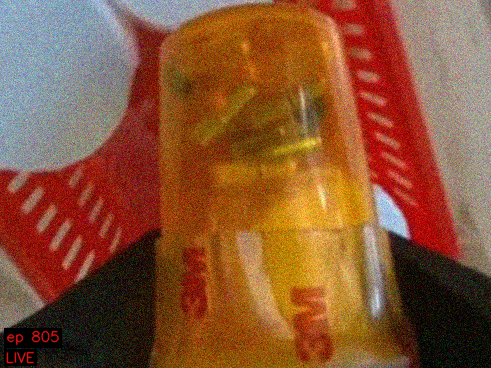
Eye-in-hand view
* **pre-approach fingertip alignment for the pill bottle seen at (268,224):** Left: 0 cm / up: 2 cm.
